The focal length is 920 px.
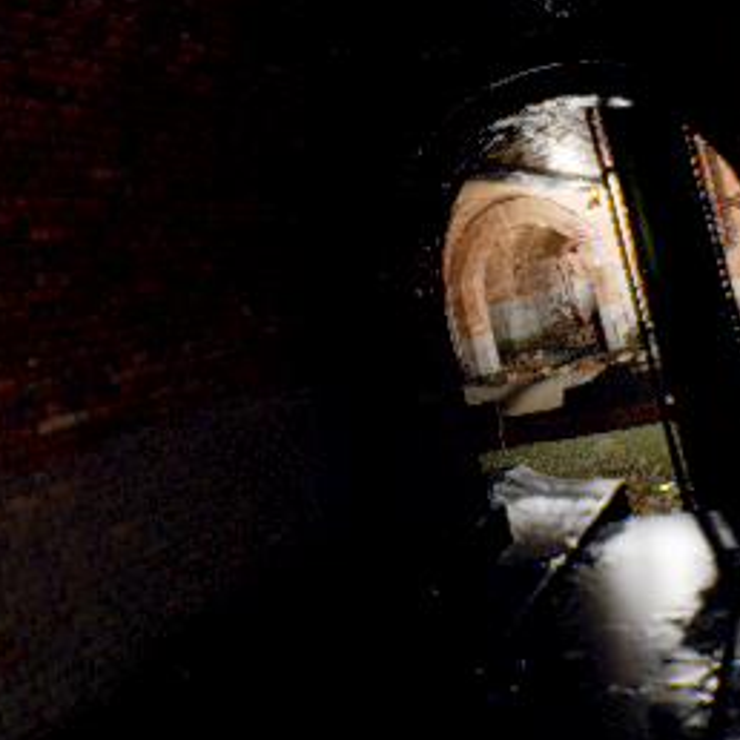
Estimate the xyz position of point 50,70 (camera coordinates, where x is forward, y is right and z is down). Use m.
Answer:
(4.85, -1.68, -1.62)

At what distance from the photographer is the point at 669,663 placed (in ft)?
20.6

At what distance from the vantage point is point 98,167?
5.60 metres

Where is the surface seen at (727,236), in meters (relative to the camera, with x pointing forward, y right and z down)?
(21.00, 8.55, -3.25)

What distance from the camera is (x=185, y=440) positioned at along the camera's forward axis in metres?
6.59

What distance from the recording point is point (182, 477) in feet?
21.4

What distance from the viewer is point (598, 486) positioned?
36.2 ft

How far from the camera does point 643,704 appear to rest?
5846 millimetres

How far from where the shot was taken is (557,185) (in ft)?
59.8

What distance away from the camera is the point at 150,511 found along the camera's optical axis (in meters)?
6.21

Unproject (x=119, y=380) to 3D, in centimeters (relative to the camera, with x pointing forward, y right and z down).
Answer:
(608, -158, 1)

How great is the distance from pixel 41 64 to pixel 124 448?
2453 mm

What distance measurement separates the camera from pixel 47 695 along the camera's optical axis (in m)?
5.35
